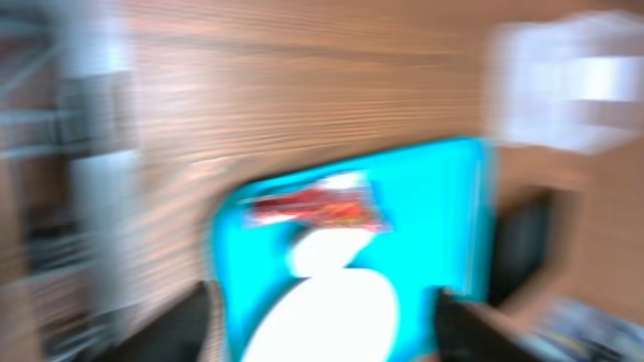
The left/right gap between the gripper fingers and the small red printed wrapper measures 0.9cm right.
